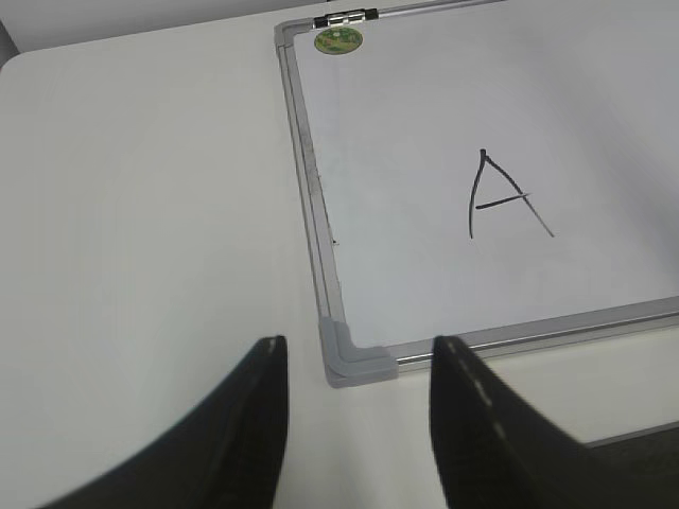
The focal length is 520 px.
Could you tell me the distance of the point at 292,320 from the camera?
38.7cm

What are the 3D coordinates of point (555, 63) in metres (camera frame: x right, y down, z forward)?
(0.226, -0.183, 0.552)

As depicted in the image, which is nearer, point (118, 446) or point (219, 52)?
point (118, 446)

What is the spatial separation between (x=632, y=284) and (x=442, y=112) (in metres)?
0.234

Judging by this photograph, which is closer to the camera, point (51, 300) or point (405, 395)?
point (405, 395)

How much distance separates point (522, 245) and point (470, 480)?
13.63 inches

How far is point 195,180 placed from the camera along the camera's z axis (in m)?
0.486

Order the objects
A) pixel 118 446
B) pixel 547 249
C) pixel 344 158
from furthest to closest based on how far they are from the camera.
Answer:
pixel 344 158 > pixel 547 249 > pixel 118 446

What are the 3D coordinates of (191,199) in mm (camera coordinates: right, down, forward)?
(-134, -34, 472)

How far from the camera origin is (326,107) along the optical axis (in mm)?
533

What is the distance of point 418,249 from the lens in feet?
1.357

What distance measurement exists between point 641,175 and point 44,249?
0.509 metres

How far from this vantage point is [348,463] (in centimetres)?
32.2

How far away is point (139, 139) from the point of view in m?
0.529

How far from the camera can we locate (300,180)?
1.552 feet

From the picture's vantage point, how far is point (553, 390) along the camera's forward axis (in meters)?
0.342

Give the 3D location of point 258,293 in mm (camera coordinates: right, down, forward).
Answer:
(-63, 44, 404)

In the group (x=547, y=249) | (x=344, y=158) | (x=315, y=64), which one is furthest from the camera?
(x=315, y=64)

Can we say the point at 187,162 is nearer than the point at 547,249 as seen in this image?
No

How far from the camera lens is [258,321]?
0.388 meters

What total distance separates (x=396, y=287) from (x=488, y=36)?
0.354 meters

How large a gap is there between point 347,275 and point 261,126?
20.8 centimetres

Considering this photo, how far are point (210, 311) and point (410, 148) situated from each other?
23.2cm
